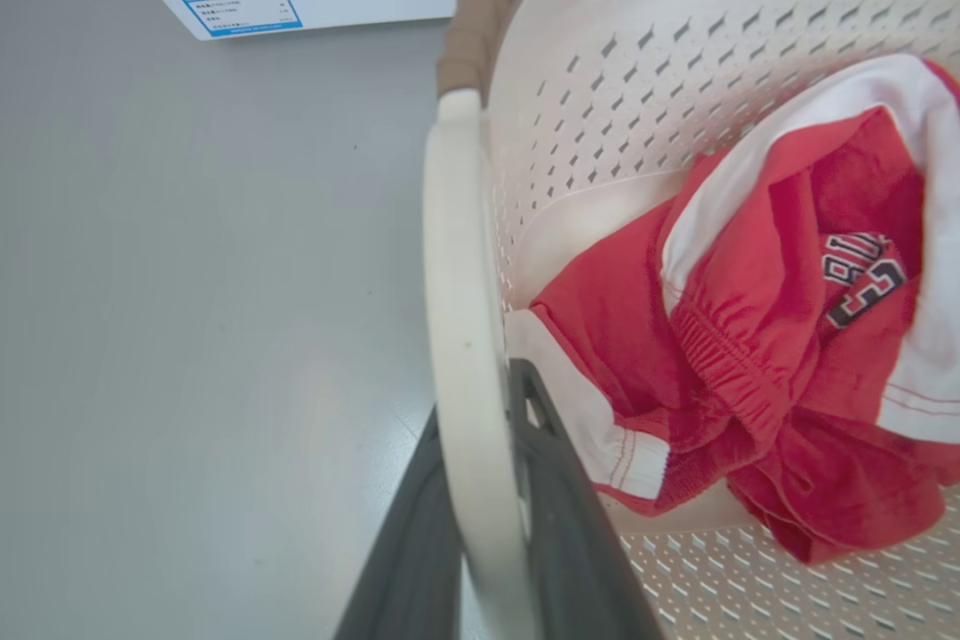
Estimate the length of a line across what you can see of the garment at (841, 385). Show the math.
Actual size ≈ 17.5 cm
Opposite edges: (696, 161), (931, 523)
Size in the image = √((931 - 696)² + (523 - 161)²) = 432 px
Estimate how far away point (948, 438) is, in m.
0.151
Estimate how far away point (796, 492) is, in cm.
18.3
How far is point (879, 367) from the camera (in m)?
0.156
